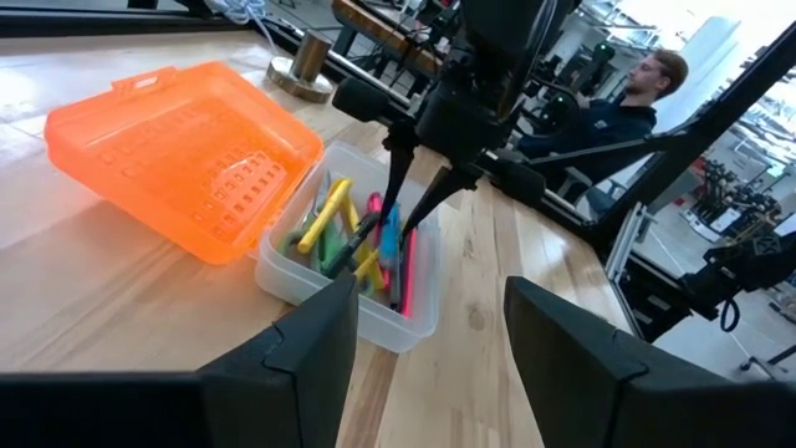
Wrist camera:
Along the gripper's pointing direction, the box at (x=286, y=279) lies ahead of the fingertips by 13 centimeters.
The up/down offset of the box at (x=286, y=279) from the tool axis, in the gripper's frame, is 6 centimeters down.
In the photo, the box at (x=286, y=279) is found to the left of the gripper.
